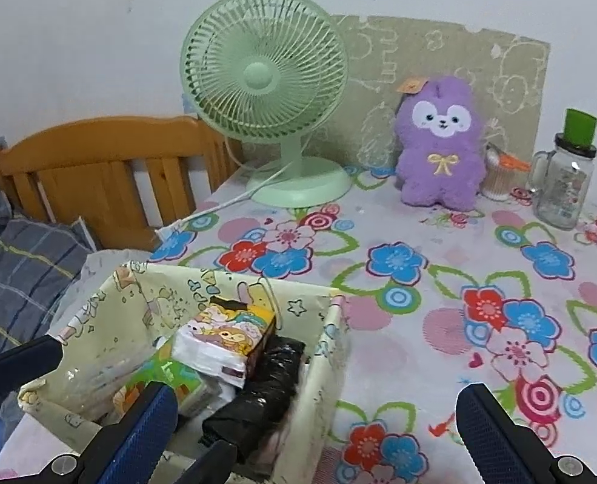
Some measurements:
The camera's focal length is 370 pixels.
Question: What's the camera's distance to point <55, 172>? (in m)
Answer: Roughly 0.886 metres.

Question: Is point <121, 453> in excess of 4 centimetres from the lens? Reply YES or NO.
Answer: YES

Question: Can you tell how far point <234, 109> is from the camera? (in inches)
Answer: It's about 18.1 inches away.

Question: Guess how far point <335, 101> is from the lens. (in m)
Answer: Point <335, 101> sits about 0.464 metres away.

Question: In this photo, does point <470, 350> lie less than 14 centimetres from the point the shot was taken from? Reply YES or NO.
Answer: NO

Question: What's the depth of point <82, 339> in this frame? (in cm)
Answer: 25.0 centimetres or so.

